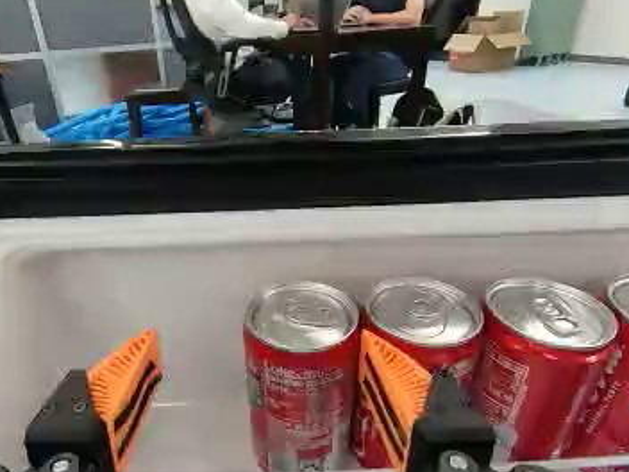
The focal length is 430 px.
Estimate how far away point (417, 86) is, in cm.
242.2
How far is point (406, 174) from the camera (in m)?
0.198
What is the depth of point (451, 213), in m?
0.205
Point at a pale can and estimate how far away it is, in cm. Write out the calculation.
Position in the image: (301, 328)
Endpoints: (247, 378), (354, 378)
Size in the image = 354 − 247 = 107 px
Real size ≈ 5.0 cm
Depth = focal length × real size ÷ size in the image = 430 × 5.0 ÷ 107 = 20.1 cm
